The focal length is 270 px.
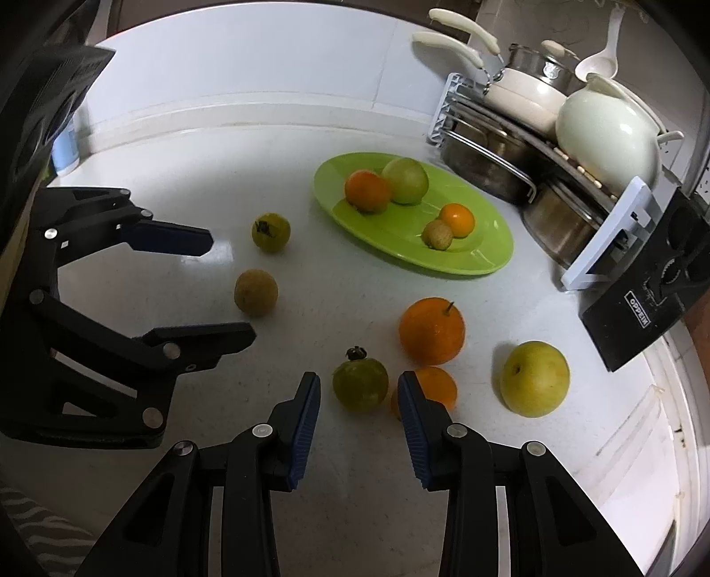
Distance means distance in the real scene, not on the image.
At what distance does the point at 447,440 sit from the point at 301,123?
510 mm

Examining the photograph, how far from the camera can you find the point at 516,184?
34.8 cm

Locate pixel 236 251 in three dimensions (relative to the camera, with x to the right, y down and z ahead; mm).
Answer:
(-93, -40, 191)

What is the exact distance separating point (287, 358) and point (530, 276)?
263mm

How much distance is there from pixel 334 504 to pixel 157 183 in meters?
0.349

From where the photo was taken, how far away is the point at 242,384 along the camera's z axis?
0.439 feet

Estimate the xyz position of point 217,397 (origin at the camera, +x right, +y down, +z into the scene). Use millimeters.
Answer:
(-75, 50, 126)

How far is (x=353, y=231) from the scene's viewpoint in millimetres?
202

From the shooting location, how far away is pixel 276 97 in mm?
360

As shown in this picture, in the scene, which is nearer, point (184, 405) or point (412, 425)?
point (412, 425)

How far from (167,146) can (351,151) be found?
0.298 meters

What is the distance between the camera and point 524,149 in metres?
0.299

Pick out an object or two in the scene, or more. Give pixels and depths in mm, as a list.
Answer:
- green plate [466, 262]: 214 mm
- small orange [437, 387]: 128 mm

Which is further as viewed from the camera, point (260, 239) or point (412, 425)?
point (260, 239)

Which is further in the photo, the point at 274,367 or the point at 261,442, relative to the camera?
the point at 274,367

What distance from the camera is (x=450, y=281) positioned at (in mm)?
220

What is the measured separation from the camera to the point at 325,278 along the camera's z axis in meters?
0.192

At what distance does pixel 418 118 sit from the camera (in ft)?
1.452
